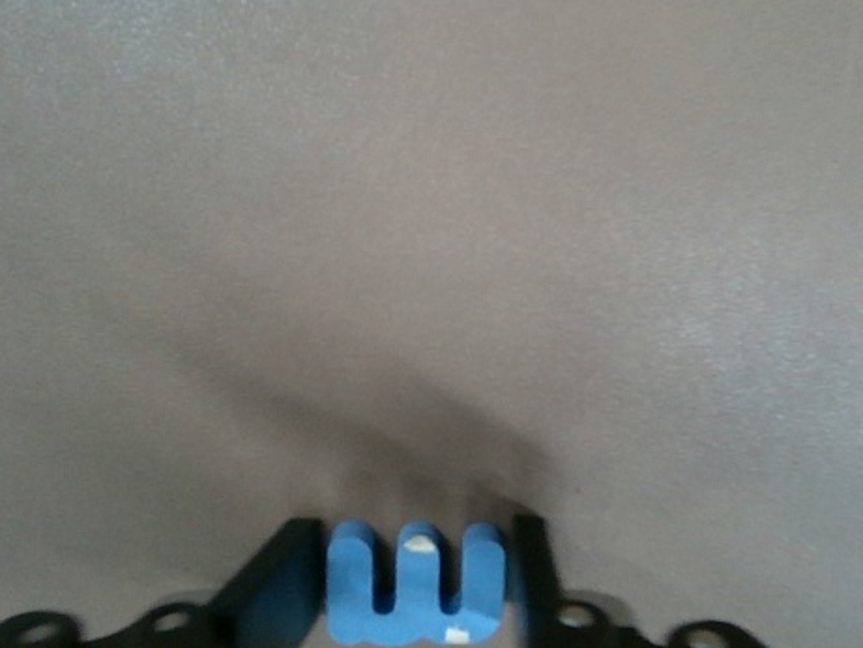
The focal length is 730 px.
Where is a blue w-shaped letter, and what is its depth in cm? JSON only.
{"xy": [412, 590], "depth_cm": 14.8}
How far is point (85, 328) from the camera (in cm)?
14.4
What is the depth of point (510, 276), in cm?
14.6
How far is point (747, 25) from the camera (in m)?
0.14
